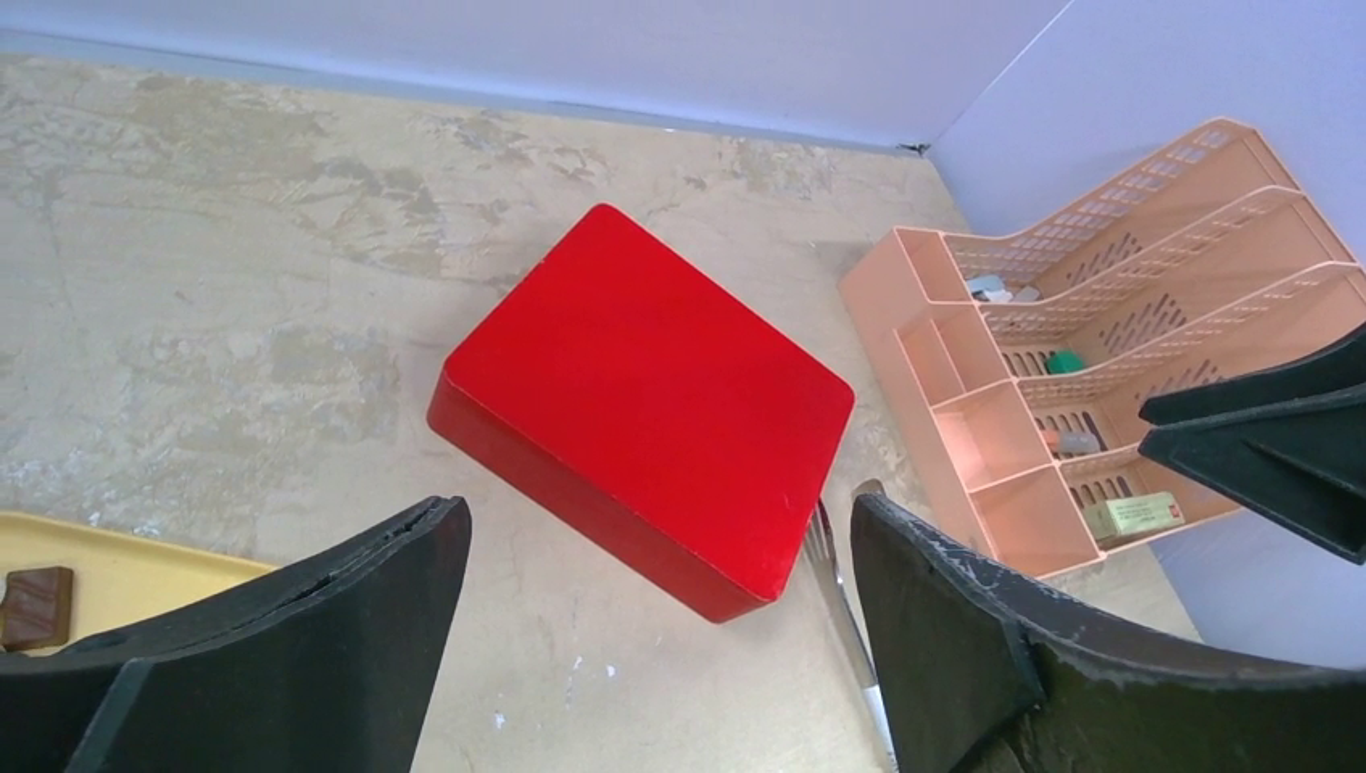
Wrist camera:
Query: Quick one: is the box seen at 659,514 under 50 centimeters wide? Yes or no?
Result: yes
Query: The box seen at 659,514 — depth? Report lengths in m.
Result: 0.410
